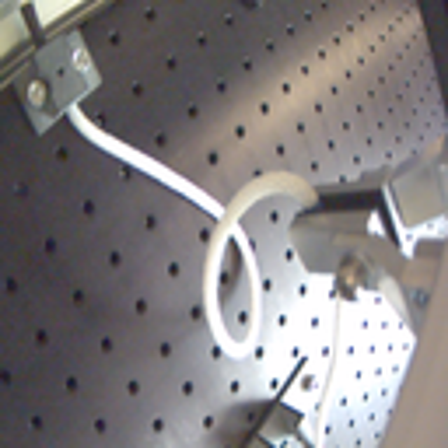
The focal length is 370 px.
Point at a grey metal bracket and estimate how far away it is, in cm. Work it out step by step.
Position in the image: (64, 71)
Opposite edges: (24, 106), (85, 53)
Apparent size = sqrt((85 - 24)^2 + (106 - 53)^2) = 81 px
Physical size ≈ 3.6 cm
Depth = focal length * physical size / apparent size = 370 * 3.6 / 81 = 16.4 cm
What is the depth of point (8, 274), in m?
0.152
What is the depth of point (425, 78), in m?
0.371
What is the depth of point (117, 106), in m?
0.180
